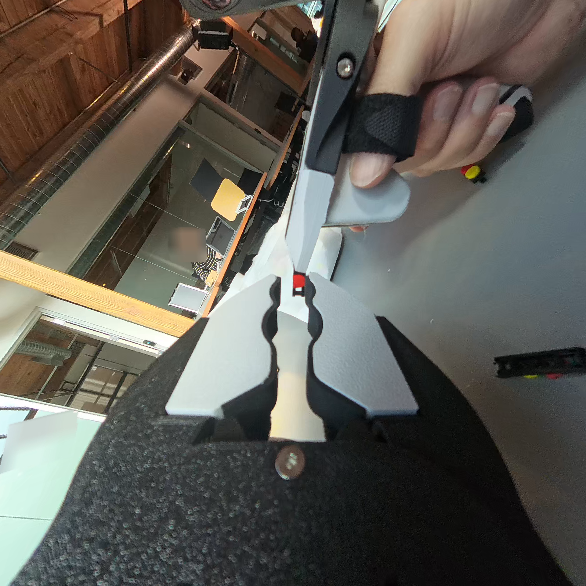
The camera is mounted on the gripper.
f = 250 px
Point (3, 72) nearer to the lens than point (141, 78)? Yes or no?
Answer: Yes
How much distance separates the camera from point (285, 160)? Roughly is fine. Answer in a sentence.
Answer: The distance between the lens and point (285, 160) is 276 cm.
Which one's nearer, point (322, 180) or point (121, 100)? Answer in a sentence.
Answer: In the depth comparison of point (322, 180) and point (121, 100), the closer one is point (322, 180).
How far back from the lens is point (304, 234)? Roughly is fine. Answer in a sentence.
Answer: Point (304, 234) is at a depth of 13 cm.
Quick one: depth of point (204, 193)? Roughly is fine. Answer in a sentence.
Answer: The z-distance from the camera to point (204, 193) is 206 cm.
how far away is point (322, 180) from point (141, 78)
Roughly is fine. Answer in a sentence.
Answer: The distance of point (141, 78) from point (322, 180) is about 492 cm.
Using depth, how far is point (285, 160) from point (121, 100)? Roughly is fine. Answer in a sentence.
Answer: distance from point (285, 160) to point (121, 100) is roughly 243 cm
